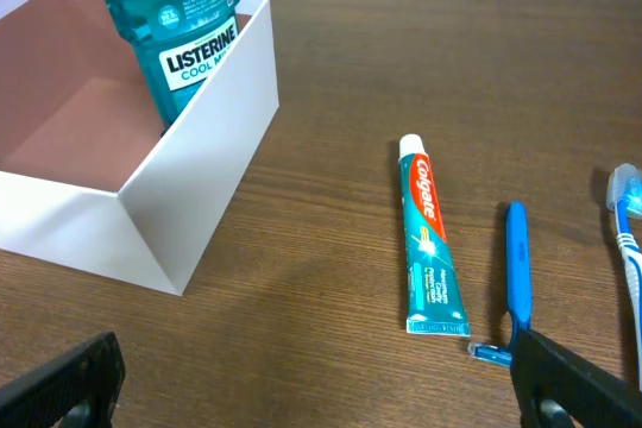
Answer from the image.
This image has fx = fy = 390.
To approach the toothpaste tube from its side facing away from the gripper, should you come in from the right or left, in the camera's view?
right
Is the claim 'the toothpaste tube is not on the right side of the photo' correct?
no
